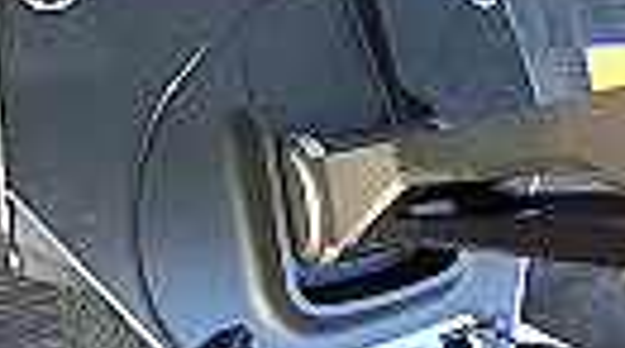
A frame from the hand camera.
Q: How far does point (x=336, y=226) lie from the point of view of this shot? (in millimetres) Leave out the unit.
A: 354
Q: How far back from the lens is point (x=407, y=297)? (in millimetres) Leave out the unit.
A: 470
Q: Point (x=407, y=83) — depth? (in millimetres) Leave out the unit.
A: 543
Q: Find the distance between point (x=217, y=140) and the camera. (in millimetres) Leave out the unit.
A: 427
